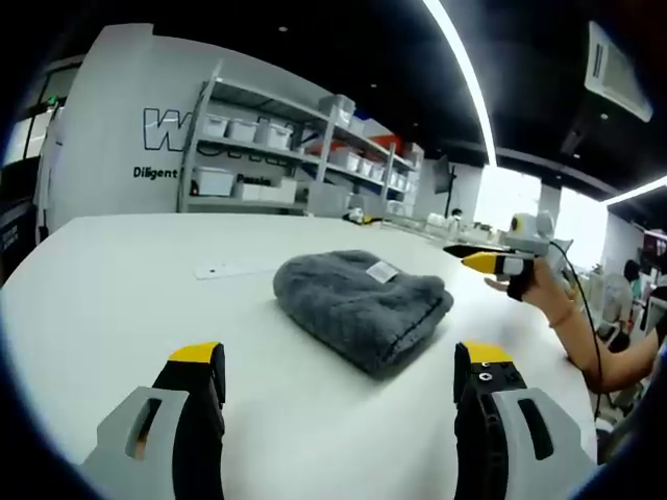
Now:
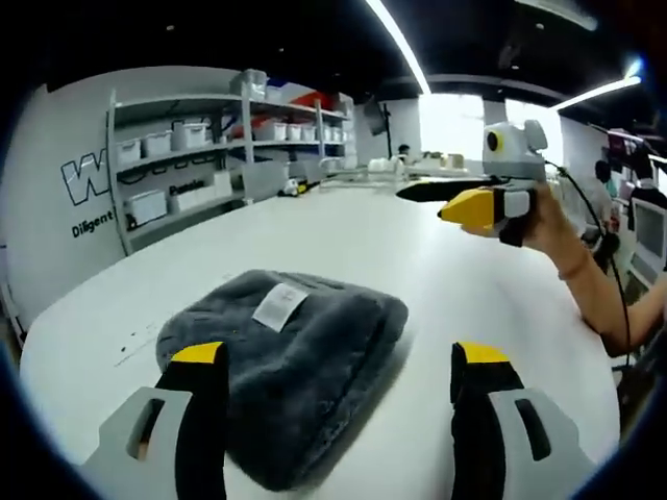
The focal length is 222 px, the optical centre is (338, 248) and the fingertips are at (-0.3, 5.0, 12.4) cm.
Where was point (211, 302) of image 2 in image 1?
[331, 256]
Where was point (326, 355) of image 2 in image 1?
[413, 298]
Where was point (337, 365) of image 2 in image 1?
[417, 305]
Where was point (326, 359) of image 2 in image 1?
[413, 300]
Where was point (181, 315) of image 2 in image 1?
[310, 255]
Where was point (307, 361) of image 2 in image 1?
[404, 297]
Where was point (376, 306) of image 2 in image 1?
[442, 285]
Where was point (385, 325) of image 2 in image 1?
[441, 301]
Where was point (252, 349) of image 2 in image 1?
[365, 286]
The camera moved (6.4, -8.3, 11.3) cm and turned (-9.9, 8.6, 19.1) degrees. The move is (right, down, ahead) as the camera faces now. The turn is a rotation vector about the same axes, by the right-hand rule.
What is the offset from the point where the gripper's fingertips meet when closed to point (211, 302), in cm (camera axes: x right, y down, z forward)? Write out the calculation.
Same point in image 1: (331, 256)
Lens distortion: too large to triangulate
Depth ≈ 18.3 cm
Right of the camera ≈ -12.2 cm
Down from the camera ≈ 5.2 cm
Offset = (right, down, depth) − fingertips = (-12.2, 5.2, 18.3) − (-0.3, 5.0, 12.4) = (-11.9, 0.2, 5.9) cm
Between the fingers? no
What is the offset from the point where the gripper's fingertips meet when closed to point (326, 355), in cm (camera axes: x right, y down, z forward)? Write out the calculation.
Same point in image 1: (413, 298)
Lens distortion: small
Without the rotation = (413, 298) rotated by (9.9, -8.6, -19.1) degrees = (382, 238)
Shift in y = 238 − 355 = -117 px
Pixels from centre = 238 − 248 = -10 px
Depth = (focal length × move down − pixels from centre × move ahead) / shift = (222 × (-8.3) − (-10) × 11.3) / (-117) = (-1842.6 − (-113)) / (-117) = -1729.6 / (-117) = 14.8 cm
Right of the camera ≈ -0.8 cm
Down from the camera ≈ 7.8 cm
Offset = (right, down, depth) − fingertips = (-0.8, 7.8, 14.8) − (-0.3, 5.0, 12.4) = (-0.5, 2.8, 2.4) cm
Between the fingers? no
